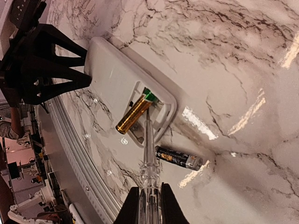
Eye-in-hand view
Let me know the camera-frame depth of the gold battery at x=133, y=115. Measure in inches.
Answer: Roughly 5.0 inches.
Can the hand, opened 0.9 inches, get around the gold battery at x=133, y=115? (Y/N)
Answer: Y
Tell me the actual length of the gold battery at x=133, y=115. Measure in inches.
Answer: It comes to about 1.6 inches.
